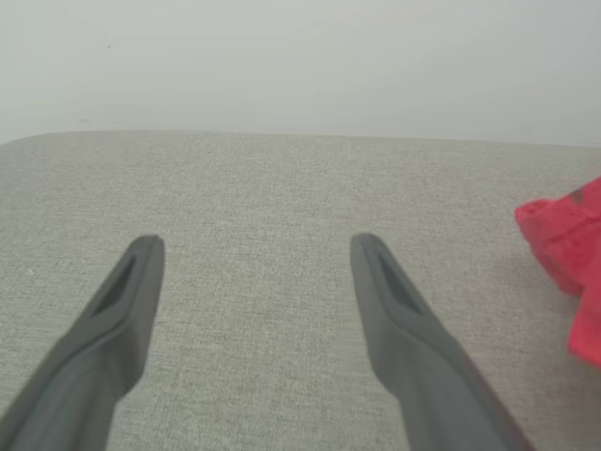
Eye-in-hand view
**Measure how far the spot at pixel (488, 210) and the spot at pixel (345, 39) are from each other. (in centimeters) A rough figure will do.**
36

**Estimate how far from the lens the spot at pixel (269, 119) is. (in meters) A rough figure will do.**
0.68

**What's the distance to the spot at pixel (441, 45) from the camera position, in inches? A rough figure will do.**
24

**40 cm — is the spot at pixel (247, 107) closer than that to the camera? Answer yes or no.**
No.

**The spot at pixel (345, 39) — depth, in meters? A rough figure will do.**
0.61

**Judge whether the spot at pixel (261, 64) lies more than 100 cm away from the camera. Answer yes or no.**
No.

